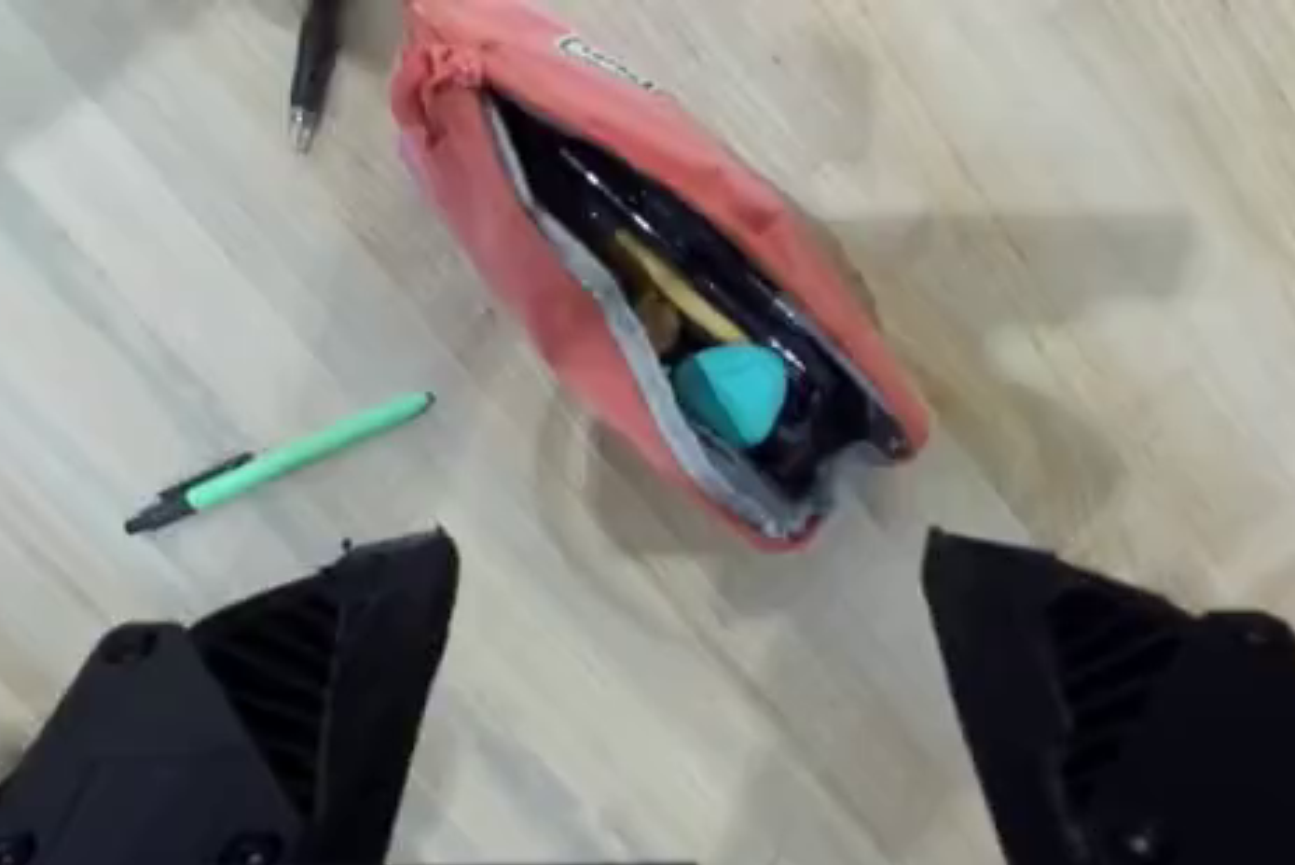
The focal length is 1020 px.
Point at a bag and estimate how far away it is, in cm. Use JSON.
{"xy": [655, 264], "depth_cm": 37.6}
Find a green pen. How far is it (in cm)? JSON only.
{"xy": [233, 477], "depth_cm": 42.8}
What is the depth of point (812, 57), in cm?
38.4
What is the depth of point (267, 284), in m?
0.417
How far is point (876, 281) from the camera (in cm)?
40.1
